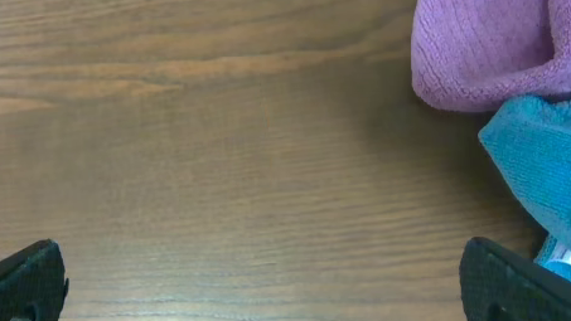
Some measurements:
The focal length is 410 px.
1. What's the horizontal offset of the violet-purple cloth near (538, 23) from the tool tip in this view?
right 18.3cm
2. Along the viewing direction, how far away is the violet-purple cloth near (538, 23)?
26.4cm
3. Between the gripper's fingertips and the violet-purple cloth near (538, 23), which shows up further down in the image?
the gripper's fingertips
